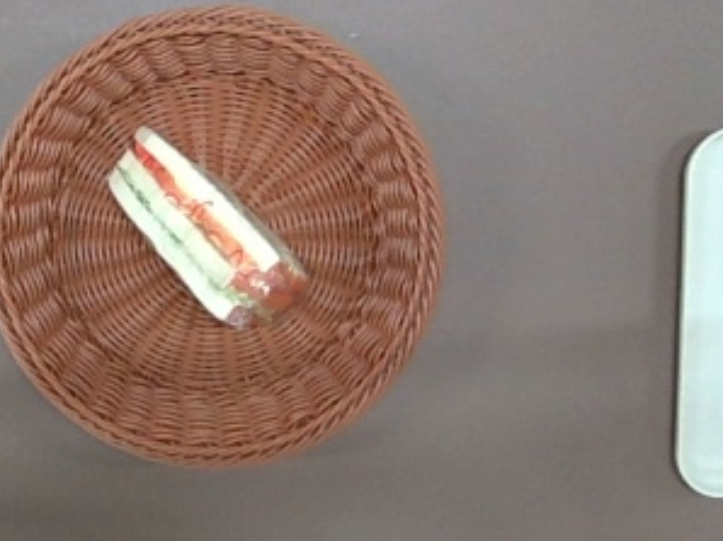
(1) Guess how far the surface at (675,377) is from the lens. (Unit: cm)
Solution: 67.9 centimeters
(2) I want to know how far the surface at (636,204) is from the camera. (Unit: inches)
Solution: 25.9 inches
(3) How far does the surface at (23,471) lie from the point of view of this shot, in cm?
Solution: 61.5 centimeters
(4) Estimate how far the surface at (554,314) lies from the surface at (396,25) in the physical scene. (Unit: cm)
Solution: 22.0 centimeters
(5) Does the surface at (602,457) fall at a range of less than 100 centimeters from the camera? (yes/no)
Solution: yes
